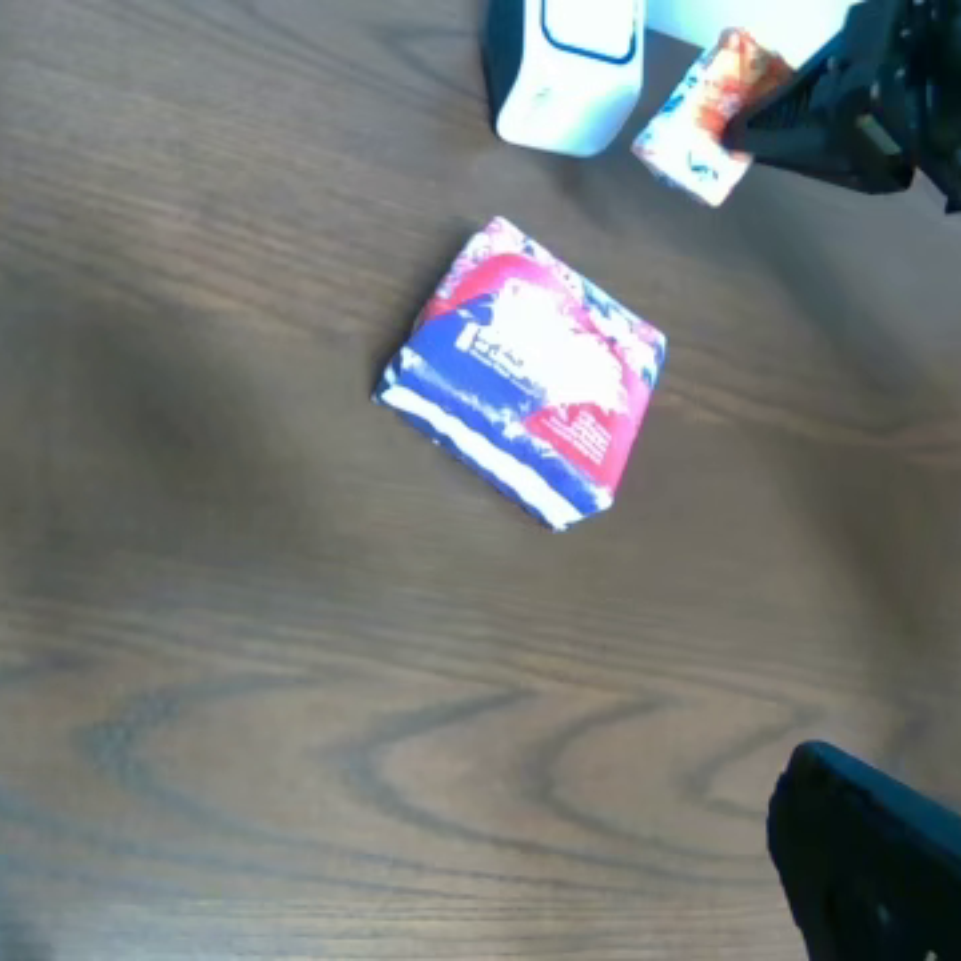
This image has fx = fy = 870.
From the jaws, how far left or right is the purple-and-red packet at [524, 364]? (Unit: m) Reply in plain English. Answer: Around 0.091 m right.
find the forward offset of the purple-and-red packet at [524, 364] from the fingertips along the gripper's pointing direction
(Unit: m) Reply in plain English. Answer: 0.374 m ahead.
